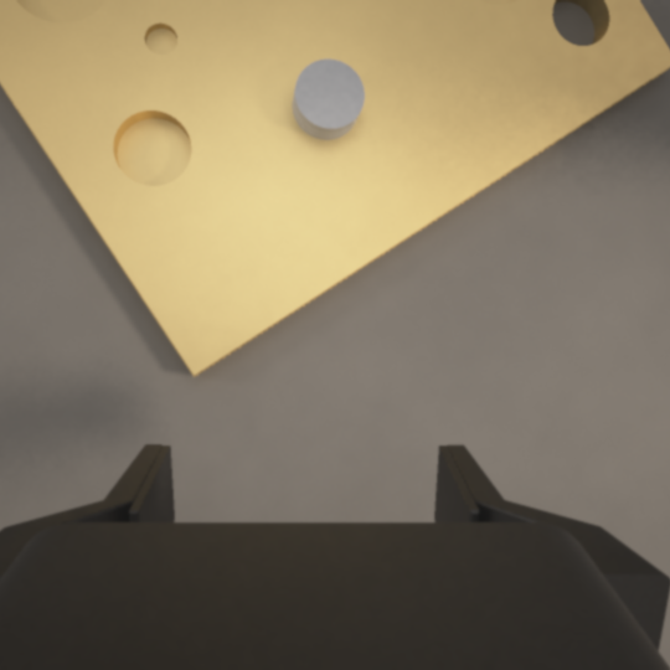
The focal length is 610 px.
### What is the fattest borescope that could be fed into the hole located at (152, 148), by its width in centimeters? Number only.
2.6

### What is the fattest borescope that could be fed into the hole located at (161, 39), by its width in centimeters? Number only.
1.1

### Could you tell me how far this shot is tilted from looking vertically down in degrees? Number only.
9

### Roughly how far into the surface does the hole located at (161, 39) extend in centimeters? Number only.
0.3

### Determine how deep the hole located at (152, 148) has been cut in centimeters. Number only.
0.7

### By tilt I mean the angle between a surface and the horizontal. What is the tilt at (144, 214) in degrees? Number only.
0

